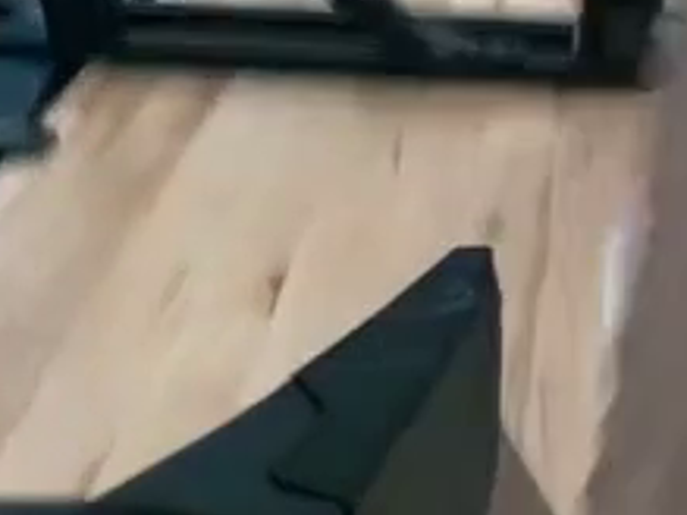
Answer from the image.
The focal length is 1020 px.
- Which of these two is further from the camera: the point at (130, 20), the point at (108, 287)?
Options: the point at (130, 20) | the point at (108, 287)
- the point at (130, 20)
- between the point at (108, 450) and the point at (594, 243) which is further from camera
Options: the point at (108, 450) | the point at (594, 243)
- the point at (594, 243)
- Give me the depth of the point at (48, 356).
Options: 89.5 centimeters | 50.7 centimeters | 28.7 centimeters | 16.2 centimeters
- 50.7 centimeters
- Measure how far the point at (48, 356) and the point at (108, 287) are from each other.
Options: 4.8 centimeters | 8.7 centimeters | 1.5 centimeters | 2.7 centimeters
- 4.8 centimeters
